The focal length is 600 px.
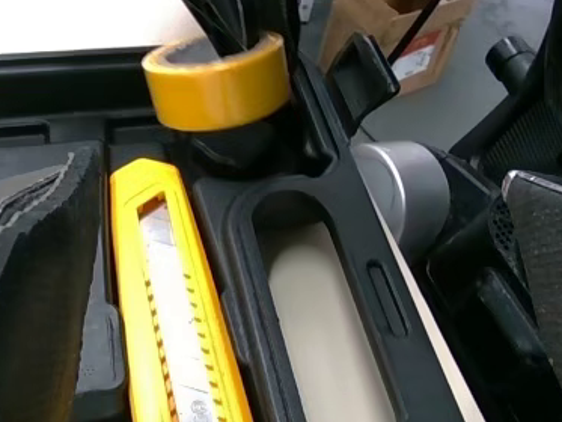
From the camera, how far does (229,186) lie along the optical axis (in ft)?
0.686

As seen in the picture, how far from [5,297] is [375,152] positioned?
362 mm

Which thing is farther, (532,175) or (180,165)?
(180,165)

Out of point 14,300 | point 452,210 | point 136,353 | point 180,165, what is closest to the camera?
point 14,300

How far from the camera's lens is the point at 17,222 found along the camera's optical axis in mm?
66

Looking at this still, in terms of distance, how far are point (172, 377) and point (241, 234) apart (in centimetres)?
5.3

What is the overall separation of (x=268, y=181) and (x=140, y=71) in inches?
2.81

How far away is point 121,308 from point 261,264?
0.147 feet

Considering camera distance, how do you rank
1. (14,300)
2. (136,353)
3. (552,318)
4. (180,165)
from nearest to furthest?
(14,300) < (552,318) < (136,353) < (180,165)

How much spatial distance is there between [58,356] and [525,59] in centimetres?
60.4

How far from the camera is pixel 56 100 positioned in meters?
0.228

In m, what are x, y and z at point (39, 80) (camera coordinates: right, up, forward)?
(-0.091, 0.050, 0.221)

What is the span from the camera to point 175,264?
0.185m

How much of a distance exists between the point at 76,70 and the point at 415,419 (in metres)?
0.172

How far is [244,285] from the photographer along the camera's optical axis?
18.0 centimetres

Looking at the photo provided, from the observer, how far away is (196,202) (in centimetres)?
20.4

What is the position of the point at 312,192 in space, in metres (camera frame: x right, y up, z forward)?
(0.011, 0.007, 0.205)

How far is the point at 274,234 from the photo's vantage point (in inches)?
8.12

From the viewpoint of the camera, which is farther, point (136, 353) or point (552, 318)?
point (136, 353)

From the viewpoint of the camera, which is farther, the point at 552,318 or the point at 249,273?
the point at 249,273

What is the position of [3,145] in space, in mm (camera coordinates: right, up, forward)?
(-106, 25, 222)

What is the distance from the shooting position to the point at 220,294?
183 mm

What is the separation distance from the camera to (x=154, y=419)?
150 mm
